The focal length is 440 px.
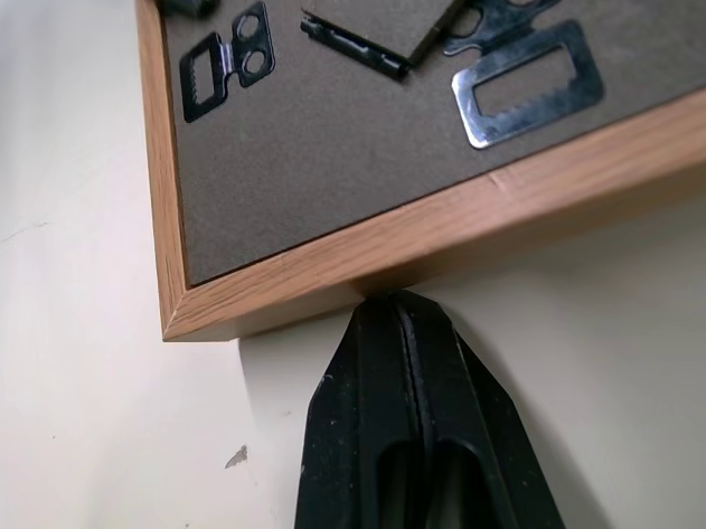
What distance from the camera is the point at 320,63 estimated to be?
0.089 m

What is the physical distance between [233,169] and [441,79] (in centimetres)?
4.7

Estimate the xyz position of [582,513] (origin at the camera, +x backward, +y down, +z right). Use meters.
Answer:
(-0.074, 0.042, 0.039)

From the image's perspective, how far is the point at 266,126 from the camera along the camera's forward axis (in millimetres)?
93

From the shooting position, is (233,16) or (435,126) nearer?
(435,126)

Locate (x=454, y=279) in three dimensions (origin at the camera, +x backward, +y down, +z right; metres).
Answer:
(-0.091, 0.003, 0.021)

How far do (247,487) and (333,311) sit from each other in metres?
0.047

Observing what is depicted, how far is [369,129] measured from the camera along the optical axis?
0.264ft

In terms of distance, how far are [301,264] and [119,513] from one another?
0.312 feet

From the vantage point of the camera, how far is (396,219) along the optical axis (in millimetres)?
73

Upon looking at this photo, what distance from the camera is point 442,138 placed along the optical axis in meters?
0.072

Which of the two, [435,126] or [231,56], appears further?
[231,56]

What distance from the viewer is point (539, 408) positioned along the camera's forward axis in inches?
3.15

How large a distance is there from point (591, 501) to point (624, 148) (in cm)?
5.8

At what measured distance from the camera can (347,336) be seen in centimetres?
8.1

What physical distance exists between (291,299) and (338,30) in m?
0.054

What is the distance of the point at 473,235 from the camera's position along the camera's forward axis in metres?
0.065

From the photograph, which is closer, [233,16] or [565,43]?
[565,43]

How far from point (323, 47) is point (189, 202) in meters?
0.045

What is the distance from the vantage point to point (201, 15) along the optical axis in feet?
0.360

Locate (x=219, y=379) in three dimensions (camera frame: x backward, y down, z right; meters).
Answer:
(-0.115, 0.030, -0.035)
